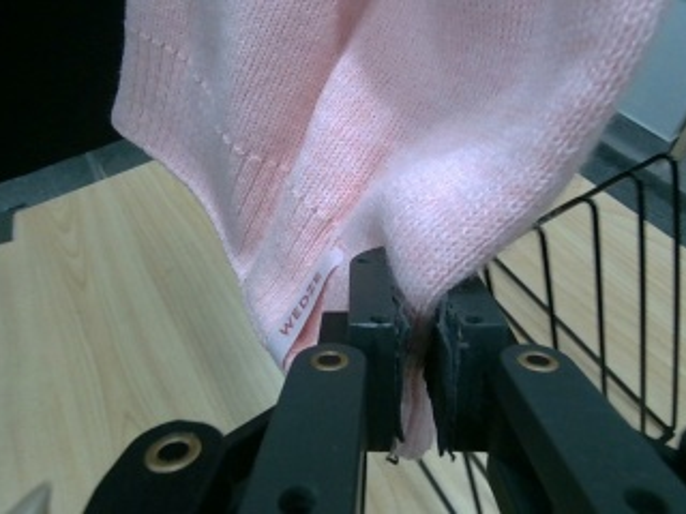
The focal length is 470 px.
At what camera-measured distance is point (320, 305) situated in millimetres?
135

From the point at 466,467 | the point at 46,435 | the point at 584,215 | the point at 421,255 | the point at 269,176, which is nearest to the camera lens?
the point at 421,255

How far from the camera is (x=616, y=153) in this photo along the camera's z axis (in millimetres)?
1343

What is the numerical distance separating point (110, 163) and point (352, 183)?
158.7cm

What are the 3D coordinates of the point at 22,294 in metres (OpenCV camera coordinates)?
(-0.284, 0.033, 0.428)

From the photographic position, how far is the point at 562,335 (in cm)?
35.7

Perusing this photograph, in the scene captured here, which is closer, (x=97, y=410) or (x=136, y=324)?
(x=97, y=410)

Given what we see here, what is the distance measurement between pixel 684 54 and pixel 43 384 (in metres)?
1.46

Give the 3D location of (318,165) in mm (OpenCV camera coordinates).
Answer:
(-7, -25, 129)

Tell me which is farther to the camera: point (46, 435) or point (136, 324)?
point (136, 324)

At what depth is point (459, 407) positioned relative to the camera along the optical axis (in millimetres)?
76

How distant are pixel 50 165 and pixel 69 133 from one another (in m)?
0.13

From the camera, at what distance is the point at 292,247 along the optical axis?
14.4 cm

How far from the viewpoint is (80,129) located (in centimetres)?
142.3

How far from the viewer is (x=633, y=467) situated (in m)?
0.05

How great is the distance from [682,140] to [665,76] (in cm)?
18.4

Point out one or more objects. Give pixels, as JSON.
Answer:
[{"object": "wire basket", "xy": [609, 298]}]

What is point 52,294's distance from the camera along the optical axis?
16.74 inches
